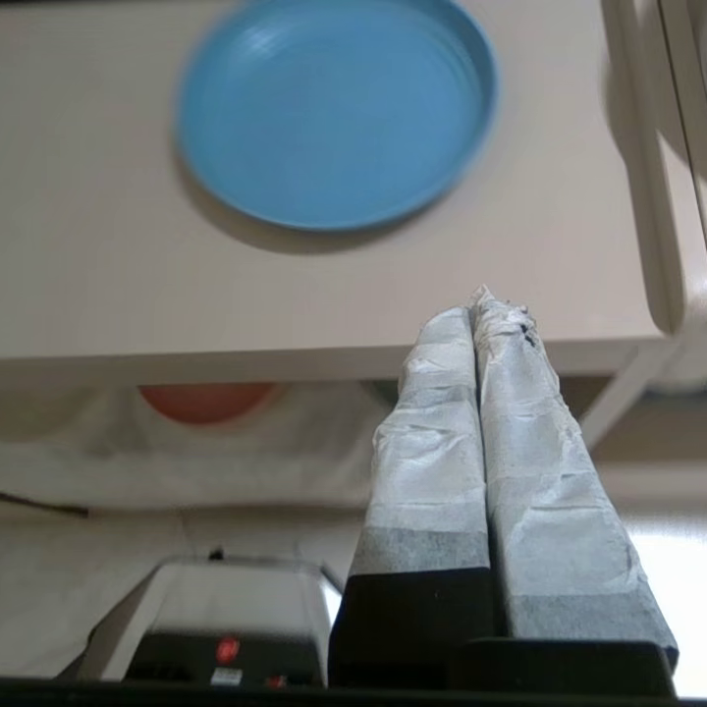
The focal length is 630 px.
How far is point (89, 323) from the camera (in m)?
0.357
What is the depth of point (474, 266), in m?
0.361
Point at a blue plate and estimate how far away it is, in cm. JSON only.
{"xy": [337, 104], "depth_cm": 40.1}
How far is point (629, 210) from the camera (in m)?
0.369
